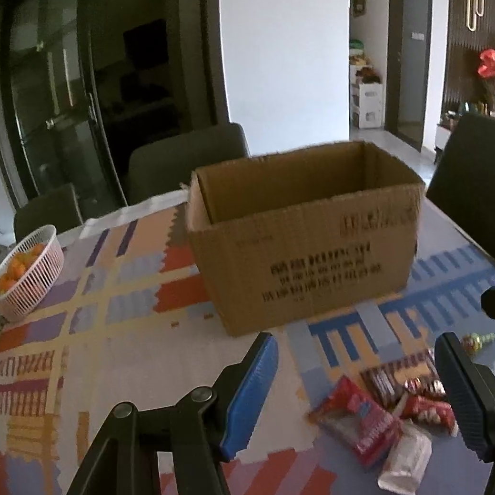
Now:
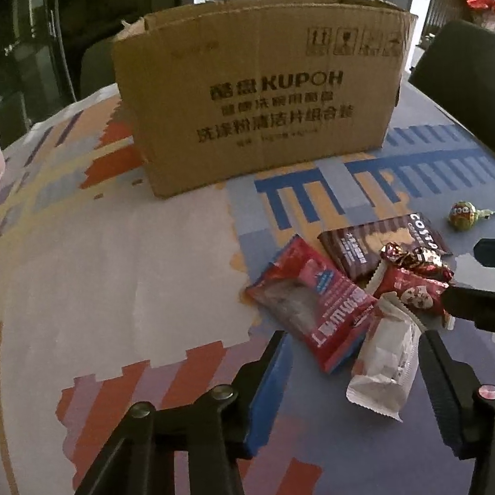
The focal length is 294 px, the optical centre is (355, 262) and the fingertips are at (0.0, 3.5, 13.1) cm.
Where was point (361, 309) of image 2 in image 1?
[389, 428]
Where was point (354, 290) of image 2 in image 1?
[385, 415]
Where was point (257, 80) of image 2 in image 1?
[305, 258]
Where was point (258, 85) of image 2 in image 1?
[307, 262]
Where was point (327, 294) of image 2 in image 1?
[367, 418]
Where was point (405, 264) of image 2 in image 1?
[421, 394]
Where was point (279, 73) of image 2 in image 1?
[321, 251]
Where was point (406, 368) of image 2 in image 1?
[417, 465]
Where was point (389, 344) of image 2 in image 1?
[406, 453]
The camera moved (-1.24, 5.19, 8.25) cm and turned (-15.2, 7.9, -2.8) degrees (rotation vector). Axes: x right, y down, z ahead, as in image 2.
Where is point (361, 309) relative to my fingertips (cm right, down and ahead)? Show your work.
In image 1: (389, 428)
Lens distortion: too large to triangulate
Depth by eye ≈ 16.8 cm
Right of the camera = (x − centre x) × depth ÷ focal length = (361 − 355) × 16.8 ÷ 294 = 0.3 cm
Down from the camera = (y − centre y) × depth ÷ focal length = (309 − 262) × 16.8 ÷ 294 = 2.7 cm
Offset = (right, down, depth) − fingertips = (0.3, 2.7, 16.8) − (0.0, 3.5, 13.1) = (0.3, -0.8, 3.7) cm
Between the fingers? no
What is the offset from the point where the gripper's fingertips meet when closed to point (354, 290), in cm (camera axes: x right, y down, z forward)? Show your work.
In image 1: (385, 415)
Lens distortion: too large to triangulate
Depth by eye ≈ 17.3 cm
Right of the camera = (x − centre x) × depth ÷ focal length = (354 − 355) × 17.3 ÷ 294 = -0.1 cm
Down from the camera = (y − centre y) × depth ÷ focal length = (290 − 262) × 17.3 ÷ 294 = 1.6 cm
Offset = (right, down, depth) − fingertips = (-0.1, 1.6, 17.3) − (0.0, 3.5, 13.1) = (-0.1, -1.9, 4.2) cm
Between the fingers? no
